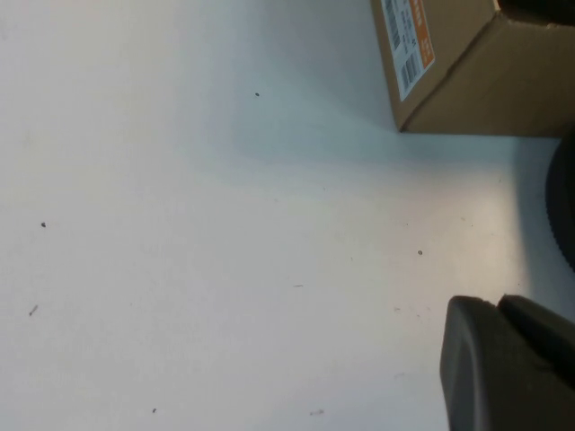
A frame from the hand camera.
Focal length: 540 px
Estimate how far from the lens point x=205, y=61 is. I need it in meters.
0.39
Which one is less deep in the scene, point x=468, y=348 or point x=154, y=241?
point x=468, y=348
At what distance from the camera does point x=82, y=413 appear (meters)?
0.29
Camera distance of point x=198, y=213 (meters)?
0.35
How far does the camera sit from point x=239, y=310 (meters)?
0.33
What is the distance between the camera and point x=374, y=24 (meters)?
0.44
